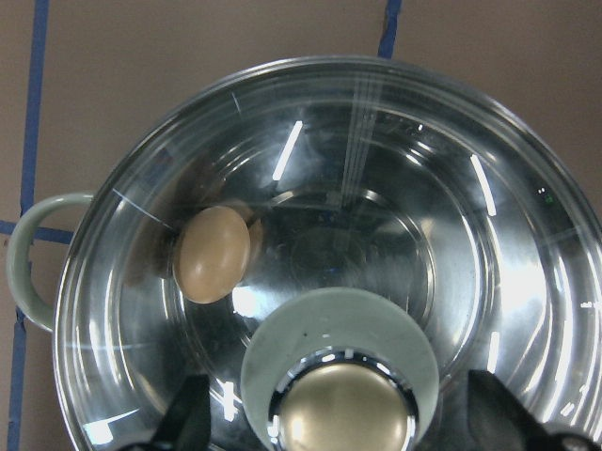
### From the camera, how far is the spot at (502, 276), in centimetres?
25.1 cm

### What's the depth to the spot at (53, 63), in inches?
12.3 in

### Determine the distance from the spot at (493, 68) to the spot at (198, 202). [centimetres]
21.9 cm

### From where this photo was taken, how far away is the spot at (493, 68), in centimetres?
30.1 cm

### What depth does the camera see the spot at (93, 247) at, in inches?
7.5 in

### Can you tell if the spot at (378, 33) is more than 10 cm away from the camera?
Yes

